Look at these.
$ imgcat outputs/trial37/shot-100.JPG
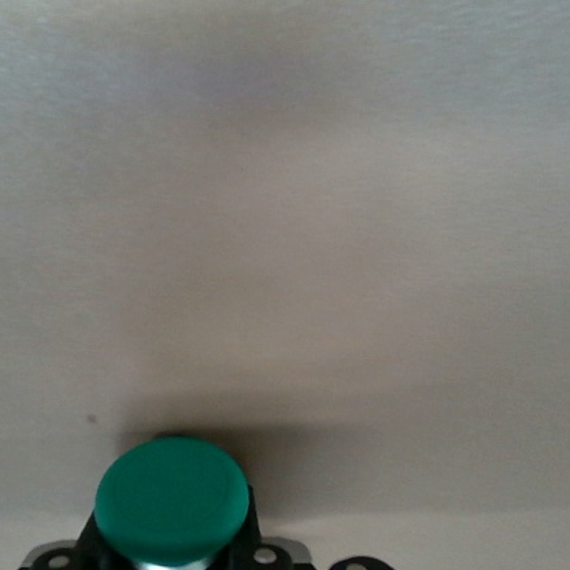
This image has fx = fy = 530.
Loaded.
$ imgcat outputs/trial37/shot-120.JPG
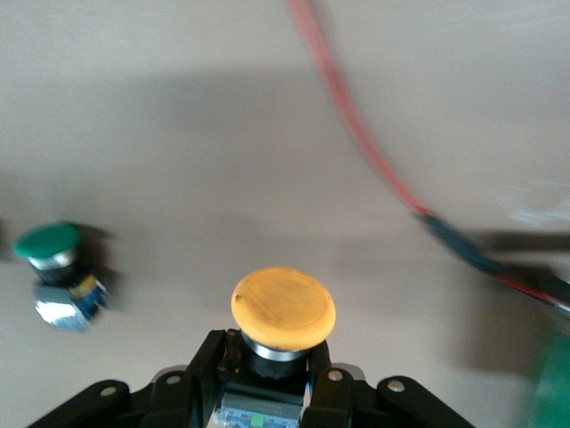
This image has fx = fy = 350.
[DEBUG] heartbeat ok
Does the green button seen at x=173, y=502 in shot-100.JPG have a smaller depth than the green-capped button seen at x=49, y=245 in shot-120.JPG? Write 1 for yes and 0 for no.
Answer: 1
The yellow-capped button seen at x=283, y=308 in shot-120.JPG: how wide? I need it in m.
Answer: 0.038 m
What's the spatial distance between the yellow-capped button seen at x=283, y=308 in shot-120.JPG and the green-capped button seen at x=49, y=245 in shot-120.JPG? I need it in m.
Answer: 0.197 m
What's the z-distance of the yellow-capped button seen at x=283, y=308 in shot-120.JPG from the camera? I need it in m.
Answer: 0.123 m
